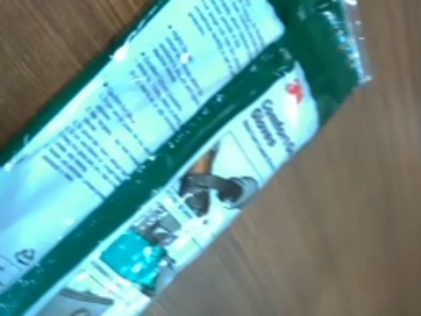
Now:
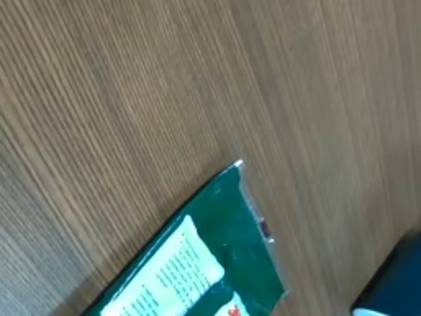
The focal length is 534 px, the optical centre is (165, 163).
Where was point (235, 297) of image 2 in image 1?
[296, 69]
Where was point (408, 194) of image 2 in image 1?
out of view
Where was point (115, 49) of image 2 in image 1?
out of view
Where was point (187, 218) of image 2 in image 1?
out of view
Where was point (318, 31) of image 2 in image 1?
out of view
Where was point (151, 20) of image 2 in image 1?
out of view
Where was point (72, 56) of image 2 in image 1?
out of view
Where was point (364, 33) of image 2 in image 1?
out of view
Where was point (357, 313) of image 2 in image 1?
out of view
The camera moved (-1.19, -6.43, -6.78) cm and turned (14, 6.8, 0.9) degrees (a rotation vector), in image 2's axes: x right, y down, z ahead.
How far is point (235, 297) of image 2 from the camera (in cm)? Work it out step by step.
Match in image 1: (296, 69)
Lens distortion: small
Without the rotation = (296, 69) rotated by (-14, -6.8, -0.9) degrees = (228, 200)
Shift in y = 200 - 297 = -97 px
Pixels from centre = 200 - 163 = 37 px
Depth = (focal length · move down - pixels from centre · move ahead) / shift = (534 · (-6.43) - 37 · (-6.78)) / (-97) = (-3433.62 - (-250.86)) / (-97) = -3182.76 / (-97) = 32.8 cm
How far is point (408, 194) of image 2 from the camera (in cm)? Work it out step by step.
Match in image 1: out of view, so can't triangulate
Depth ≈ 45.7 cm
